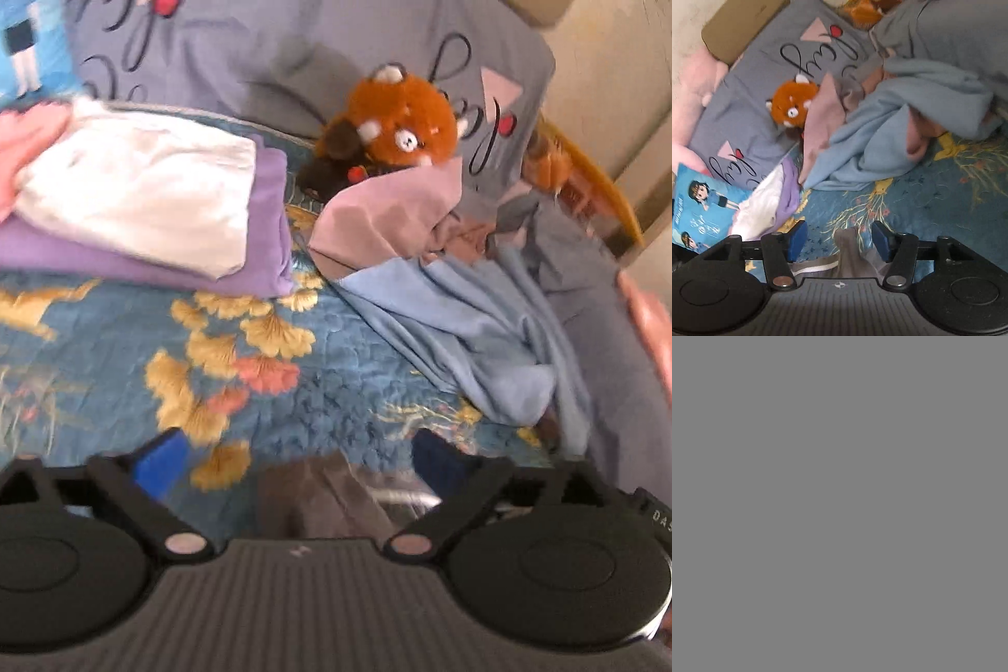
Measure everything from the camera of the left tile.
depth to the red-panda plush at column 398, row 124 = 396 millimetres
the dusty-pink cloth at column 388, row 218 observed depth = 464 millimetres
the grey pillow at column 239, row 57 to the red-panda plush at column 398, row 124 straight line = 252 millimetres
